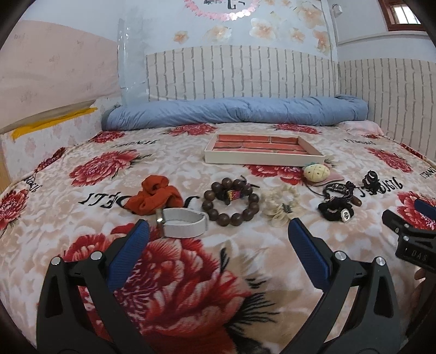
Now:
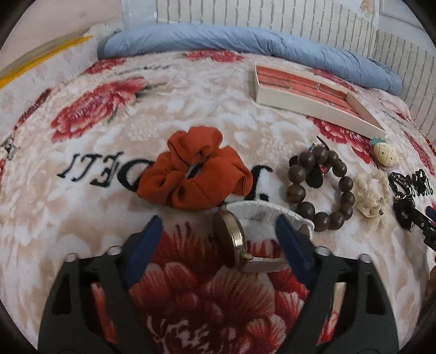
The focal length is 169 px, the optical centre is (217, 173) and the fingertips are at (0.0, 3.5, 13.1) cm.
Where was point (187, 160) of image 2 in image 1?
[149, 191]
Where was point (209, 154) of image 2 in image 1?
[159, 187]
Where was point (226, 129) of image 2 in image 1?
[178, 179]
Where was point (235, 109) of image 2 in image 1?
[188, 168]
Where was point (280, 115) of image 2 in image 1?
[221, 168]
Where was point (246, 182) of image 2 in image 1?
[176, 200]
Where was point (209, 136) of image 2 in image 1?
[159, 179]
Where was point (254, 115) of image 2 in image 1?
[200, 171]
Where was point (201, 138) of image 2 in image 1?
[155, 180]
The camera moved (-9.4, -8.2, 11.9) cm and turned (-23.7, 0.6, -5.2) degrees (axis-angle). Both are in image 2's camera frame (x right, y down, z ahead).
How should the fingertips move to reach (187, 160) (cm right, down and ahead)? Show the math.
Same point in image 1: (149, 191)
Lens distortion: small
With the camera's turn undone = (149, 191) rotated by (23.7, -0.6, 5.2) degrees = (145, 112)
Parallax in y = 112 - 160 = -48 px
Pixels from centre = 112 - 173 = -61 px
Depth = (focal length × move down - pixels from centre × move ahead) / parallax = (169 × (-8.2) - (-61) × 11.9) / (-48) = (-1385.8 - (-725.9)) / (-48) = -659.9 / (-48) = 13.7 cm
Right of the camera = (x - centre x) × depth / focal length = (187 - 217) × 13.7 / 169 = -2.4 cm
Down from the camera = (y - centre y) × depth / focal length = (160 - 173) × 13.7 / 169 = -1.1 cm
Offset = (right, down, depth) - fingertips = (-2.4, -1.1, 13.7) - (0.0, 3.5, 13.1) = (-2.4, -4.6, 0.6) cm
Between the fingers? no
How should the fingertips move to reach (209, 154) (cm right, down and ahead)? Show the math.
Same point in image 1: (159, 187)
Lens distortion: too large to triangulate
Depth ≈ 14.4 cm
Right of the camera = (x - centre x) × depth / focal length = (209 - 217) × 14.4 / 169 = -0.7 cm
Down from the camera = (y - centre y) × depth / focal length = (154 - 173) × 14.4 / 169 = -1.6 cm
Offset = (right, down, depth) - fingertips = (-0.7, -1.6, 14.4) - (0.0, 3.5, 13.1) = (-0.7, -5.1, 1.3) cm
Between the fingers? no
